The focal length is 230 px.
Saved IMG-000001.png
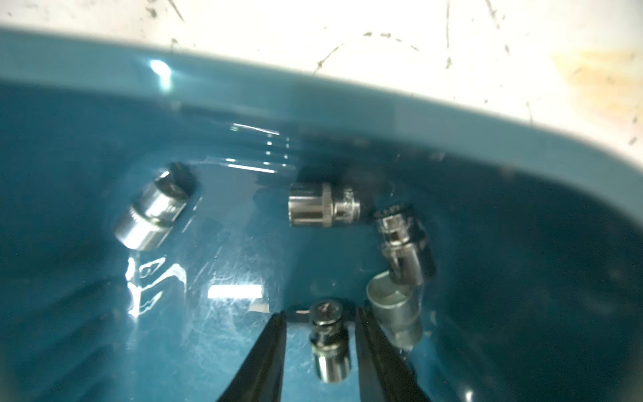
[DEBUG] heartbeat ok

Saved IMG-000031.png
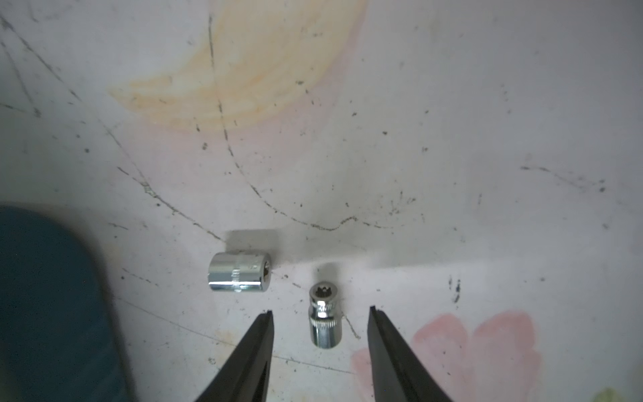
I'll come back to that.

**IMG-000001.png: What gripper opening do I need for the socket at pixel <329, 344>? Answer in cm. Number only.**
1.6

